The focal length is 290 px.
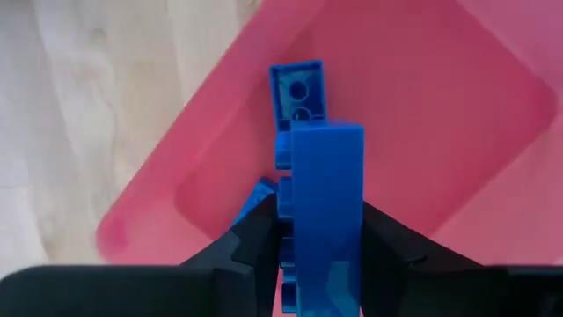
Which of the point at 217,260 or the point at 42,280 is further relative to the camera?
the point at 217,260

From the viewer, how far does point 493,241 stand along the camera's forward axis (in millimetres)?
182

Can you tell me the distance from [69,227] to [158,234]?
9.6cm

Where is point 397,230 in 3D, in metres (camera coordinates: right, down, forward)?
(0.029, 0.018, 0.074)

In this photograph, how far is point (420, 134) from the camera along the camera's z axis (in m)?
0.188

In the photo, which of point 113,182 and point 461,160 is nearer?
point 461,160

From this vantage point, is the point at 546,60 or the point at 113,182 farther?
the point at 113,182

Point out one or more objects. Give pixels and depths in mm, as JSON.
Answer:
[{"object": "blue block", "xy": [321, 177], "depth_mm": 75}]

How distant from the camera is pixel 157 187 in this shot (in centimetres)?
18.1

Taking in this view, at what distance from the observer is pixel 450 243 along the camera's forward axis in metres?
0.191

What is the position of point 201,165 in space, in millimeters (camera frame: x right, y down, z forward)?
(-60, 3, 205)

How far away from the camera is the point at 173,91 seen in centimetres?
19.7

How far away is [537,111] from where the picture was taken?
0.589 ft

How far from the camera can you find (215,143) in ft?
0.660

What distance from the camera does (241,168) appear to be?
20.4 cm

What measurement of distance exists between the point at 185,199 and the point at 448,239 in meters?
0.188
